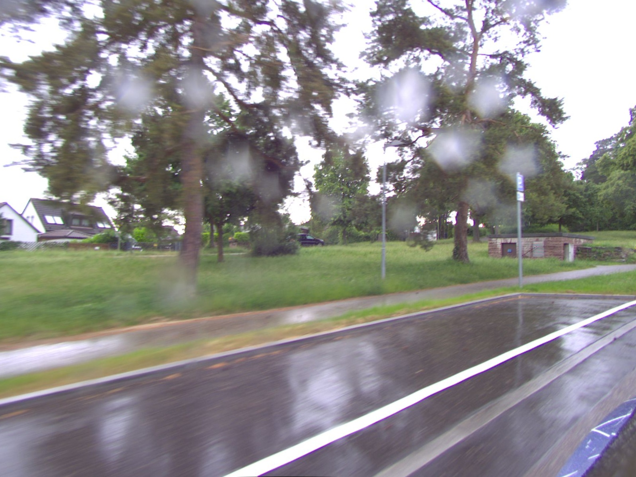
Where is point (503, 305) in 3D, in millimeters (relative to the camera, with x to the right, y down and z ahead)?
(3928, 1377, 8754)

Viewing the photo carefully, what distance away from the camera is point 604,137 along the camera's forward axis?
267ft

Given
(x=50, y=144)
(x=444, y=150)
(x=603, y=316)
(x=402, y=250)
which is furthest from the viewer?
(x=402, y=250)

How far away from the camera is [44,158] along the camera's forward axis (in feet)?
29.4

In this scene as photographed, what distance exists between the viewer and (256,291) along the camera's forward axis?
31.5 feet

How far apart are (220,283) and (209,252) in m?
13.5

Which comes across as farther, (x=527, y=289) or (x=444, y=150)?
(x=444, y=150)

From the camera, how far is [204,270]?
1726 cm

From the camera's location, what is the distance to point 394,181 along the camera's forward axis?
699 inches

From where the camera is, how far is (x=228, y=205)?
1994cm

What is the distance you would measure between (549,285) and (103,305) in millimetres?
11136

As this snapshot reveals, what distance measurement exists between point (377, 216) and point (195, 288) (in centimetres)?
850

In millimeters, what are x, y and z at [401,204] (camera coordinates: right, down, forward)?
(2972, -1197, 14448)

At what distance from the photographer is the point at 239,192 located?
1873 cm

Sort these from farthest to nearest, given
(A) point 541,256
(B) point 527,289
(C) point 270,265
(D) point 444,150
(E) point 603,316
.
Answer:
(A) point 541,256, (C) point 270,265, (D) point 444,150, (B) point 527,289, (E) point 603,316

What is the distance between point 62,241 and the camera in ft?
129

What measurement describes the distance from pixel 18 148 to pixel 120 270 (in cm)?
875

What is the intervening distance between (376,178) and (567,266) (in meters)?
9.69

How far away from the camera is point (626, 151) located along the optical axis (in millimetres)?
46335

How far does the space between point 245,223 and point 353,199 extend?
840 centimetres

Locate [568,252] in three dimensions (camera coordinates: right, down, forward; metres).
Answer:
(14.50, 0.75, 24.18)

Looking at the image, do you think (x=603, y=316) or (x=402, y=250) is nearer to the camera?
(x=603, y=316)

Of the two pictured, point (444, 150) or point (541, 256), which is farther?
point (541, 256)
